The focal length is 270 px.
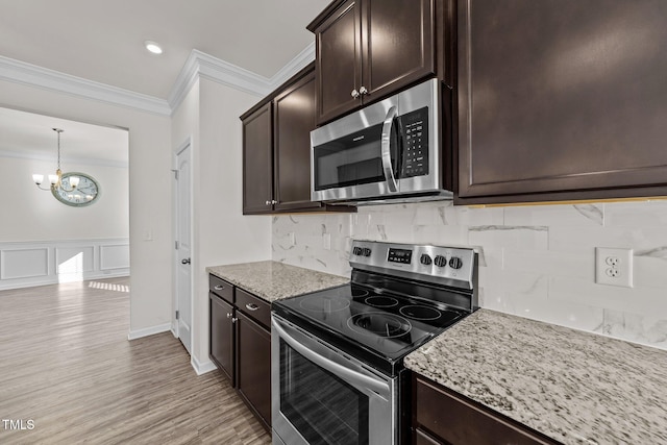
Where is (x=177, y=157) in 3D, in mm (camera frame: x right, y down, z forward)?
(-1739, -721, 3021)

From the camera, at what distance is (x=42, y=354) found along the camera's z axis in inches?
104

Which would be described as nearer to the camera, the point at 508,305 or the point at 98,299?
the point at 508,305

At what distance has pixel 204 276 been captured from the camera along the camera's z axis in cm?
235

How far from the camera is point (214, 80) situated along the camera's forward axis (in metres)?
2.40

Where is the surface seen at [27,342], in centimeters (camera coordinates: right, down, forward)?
(-331, 130, 293)

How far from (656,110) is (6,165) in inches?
334

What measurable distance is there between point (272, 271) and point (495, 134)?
1.80 metres

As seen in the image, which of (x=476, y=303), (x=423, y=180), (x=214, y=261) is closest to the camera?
(x=423, y=180)

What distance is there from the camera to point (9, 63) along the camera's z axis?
232cm

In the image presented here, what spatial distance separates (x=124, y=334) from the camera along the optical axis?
3170 millimetres

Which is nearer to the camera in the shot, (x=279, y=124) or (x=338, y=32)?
(x=338, y=32)

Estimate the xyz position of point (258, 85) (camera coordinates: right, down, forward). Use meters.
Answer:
(-0.74, -1.35, 2.68)

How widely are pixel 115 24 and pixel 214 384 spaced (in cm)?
279

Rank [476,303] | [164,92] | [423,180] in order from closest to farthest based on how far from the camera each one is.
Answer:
[423,180] → [476,303] → [164,92]

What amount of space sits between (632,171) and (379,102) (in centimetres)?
84

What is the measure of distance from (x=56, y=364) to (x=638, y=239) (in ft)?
13.4

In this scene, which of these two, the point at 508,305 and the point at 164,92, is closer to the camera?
the point at 508,305

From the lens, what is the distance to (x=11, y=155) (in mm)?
5270

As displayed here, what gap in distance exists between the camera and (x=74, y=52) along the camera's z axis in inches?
87.8

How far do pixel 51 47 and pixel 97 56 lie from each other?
28cm

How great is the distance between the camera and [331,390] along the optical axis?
1.10 meters

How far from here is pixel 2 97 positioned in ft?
7.72
